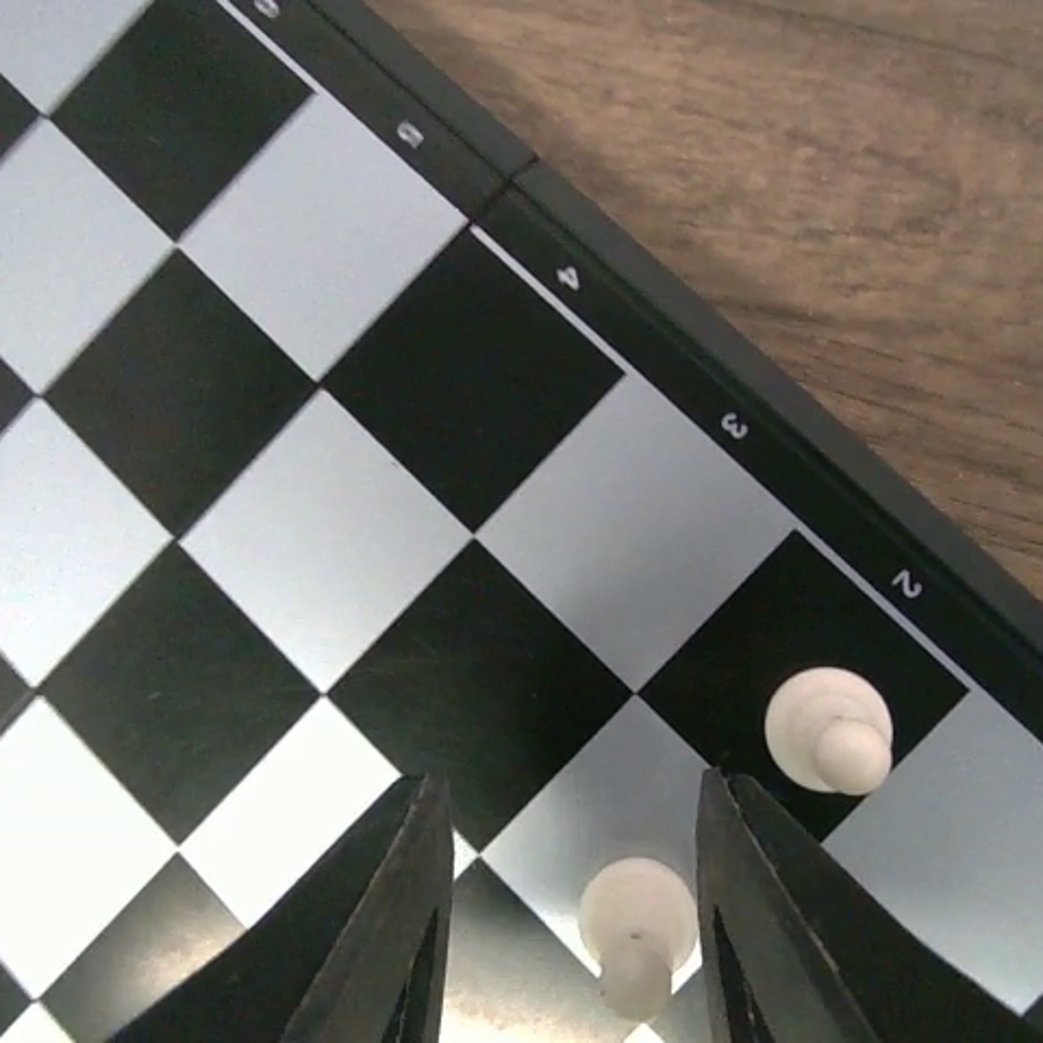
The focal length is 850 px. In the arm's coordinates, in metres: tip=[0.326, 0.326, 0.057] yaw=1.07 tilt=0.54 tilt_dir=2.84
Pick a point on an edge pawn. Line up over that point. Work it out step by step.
Edge pawn: pixel (828, 729)
Spot straight below the gripper: (591, 786)
Error right in the picture ≈ 0.028 m
Error up in the picture ≈ 0.011 m
Picture right, in the arm's axes = (cos(yaw), sin(yaw)) = (cos(1.07), sin(1.07)) = (0.480, 0.877)
Picture up, in the arm's axes = (-sin(yaw), cos(yaw)) = (-0.877, 0.480)
Move = error right · picture right + error up · picture up = 0.028 · (0.480, 0.877) + 0.011 · (-0.877, 0.480) = (0.004, 0.030) m
New position = tip + move = (0.326, 0.326) + (0.004, 0.030) = (0.330, 0.356) m
Length of the move = √(0.004² + 0.030²) = 0.030 m
Lined up already (within 0.02 m)? 0.030 ≥ 0.02, so no
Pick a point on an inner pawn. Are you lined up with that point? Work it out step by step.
Inner pawn: pixel (639, 924)
Spot straight below the gripper: (591, 786)
Error right in the picture ≈ 0.006 m
Error up in the picture ≈ -0.016 m
Picture right, in the arm's axes = (cos(yaw), sin(yaw)) = (cos(1.07), sin(1.07)) = (0.480, 0.877)
Picture up, in the arm's axes = (-sin(yaw), cos(yaw)) = (-0.877, 0.480)
Move = error right · picture right + error up · picture up = 0.006 · (0.480, 0.877) + (-0.016) · (-0.877, 0.480) = (0.017, -0.002) m
New position = tip + move = (0.326, 0.326) + (0.017, -0.002) = (0.343, 0.324) m
Length of the move = √(0.017² + (-0.002)²) = 0.017 m
Lined up (within 0.02 m)? 0.017 < 0.02, so yes
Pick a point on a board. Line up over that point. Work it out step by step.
Board: pixel (196, 546)
Spot straight below the gripper: (591, 786)
Error right in the picture ≈ -0.059 m
Error up in the picture ≈ 0.033 m
Picture right, in the arm's axes = (cos(yaw), sin(yaw)) = (cos(1.07), sin(1.07)) = (0.480, 0.877)
Picture up, in the arm's axes = (-sin(yaw), cos(yaw)) = (-0.877, 0.480)
Move = error right · picture right + error up · picture up = -0.059 · (0.480, 0.877) + 0.033 · (-0.877, 0.480) = (-0.057, -0.036) m
New position = tip + move = (0.326, 0.326) + (-0.057, -0.036) = (0.269, 0.290) m
Length of the move = √((-0.057)² + (-0.036)²) = 0.067 m
Lined up already (within 0.02 m)? 0.067 ≥ 0.02, so no
